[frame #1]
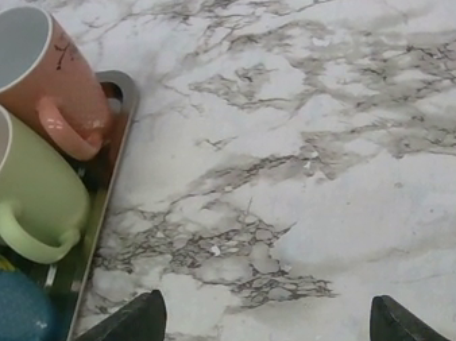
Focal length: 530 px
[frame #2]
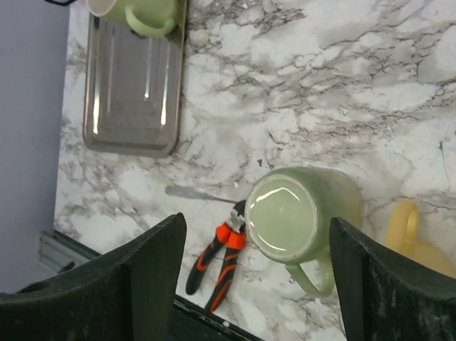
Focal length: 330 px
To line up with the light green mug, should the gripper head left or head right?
left
